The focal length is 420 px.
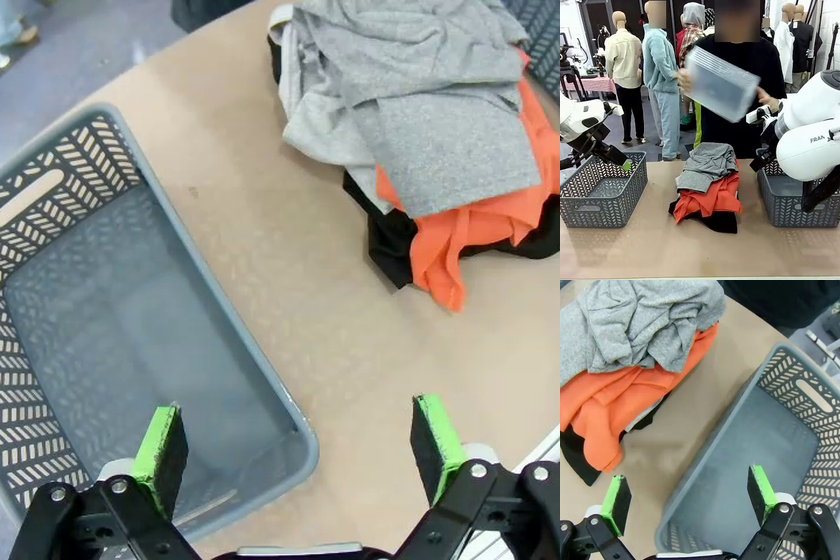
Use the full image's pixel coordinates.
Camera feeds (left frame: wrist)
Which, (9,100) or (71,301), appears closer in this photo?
(71,301)

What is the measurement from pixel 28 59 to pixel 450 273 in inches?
80.20

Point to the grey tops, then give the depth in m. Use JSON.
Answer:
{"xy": [422, 105], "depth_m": 0.291}

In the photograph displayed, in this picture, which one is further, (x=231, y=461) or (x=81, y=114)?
(x=231, y=461)

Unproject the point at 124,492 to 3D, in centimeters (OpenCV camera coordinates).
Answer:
(-3.7, 5.0, 8.7)

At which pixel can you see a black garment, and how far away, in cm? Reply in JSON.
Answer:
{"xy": [380, 245], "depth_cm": 36.3}

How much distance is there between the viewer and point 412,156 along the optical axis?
292mm

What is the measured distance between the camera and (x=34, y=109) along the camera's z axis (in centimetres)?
146.1

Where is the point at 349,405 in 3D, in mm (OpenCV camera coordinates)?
(61, 110, 358)

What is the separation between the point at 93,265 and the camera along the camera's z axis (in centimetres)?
38.5

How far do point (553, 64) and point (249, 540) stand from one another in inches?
23.78

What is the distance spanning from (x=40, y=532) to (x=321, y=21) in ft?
1.20

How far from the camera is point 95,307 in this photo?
377mm

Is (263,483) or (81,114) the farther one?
(81,114)

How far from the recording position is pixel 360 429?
35.3 centimetres

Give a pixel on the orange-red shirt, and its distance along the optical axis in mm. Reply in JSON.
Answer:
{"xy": [434, 233], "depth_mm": 335}

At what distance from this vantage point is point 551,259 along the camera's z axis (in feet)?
1.24

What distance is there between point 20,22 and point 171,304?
6.531 ft

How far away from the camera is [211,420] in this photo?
1.162 ft

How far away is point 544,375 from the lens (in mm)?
355
